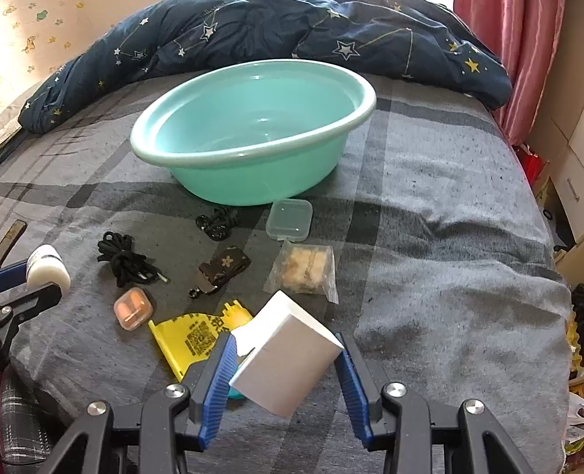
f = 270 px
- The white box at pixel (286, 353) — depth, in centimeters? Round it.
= 10
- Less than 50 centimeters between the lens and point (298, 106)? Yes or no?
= yes
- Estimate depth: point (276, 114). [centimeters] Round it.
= 38
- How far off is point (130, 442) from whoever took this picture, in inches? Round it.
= 2
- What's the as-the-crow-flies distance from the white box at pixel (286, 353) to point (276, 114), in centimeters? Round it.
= 37
